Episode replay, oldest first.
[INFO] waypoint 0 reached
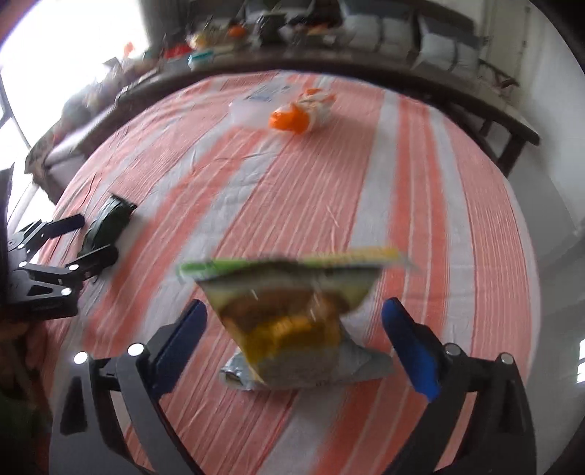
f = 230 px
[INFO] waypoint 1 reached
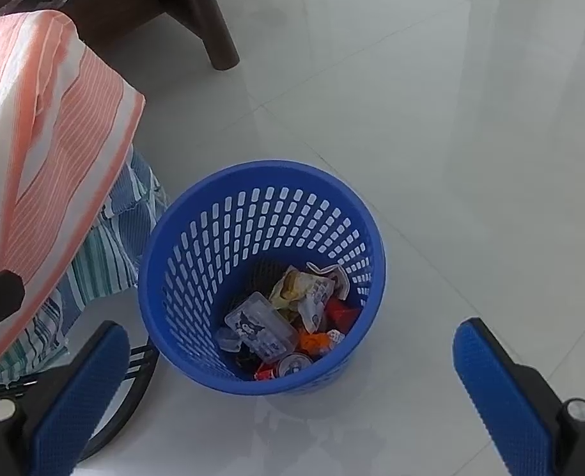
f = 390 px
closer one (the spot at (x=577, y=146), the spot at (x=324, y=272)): The spot at (x=324, y=272)
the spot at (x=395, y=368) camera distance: 0.50 m
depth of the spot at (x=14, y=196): 0.26 m
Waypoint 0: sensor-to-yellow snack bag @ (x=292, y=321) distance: 0.08 m
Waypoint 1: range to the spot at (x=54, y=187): 0.32 m
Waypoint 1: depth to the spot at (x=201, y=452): 0.48 m
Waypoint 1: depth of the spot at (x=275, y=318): 0.46 m
